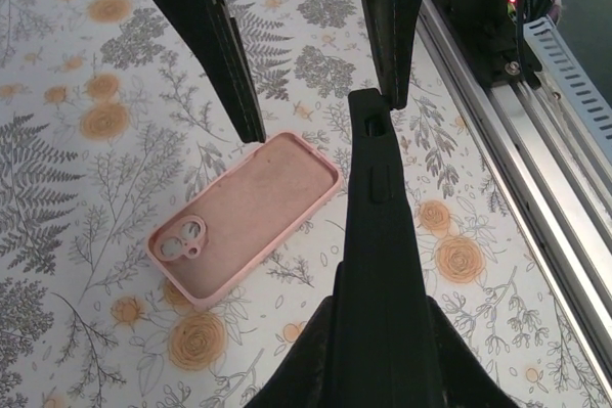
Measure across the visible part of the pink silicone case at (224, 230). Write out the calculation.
Real size ≈ 15.4 cm
Endpoints: (171, 280), (314, 148)
Size in the image = √((314 − 171)² + (280 − 148)²) = 195 px
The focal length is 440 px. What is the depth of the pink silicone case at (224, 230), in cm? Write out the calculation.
Depth = focal length × real size ÷ size in the image = 440 × 15.4 ÷ 195 = 34.7 cm
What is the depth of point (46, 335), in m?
0.302
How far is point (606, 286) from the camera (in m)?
0.352
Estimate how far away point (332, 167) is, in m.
0.380
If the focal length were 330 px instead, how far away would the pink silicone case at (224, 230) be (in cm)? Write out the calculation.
Depth = focal length × real size ÷ size in the image = 330 × 15.4 ÷ 195 = 26.1 cm
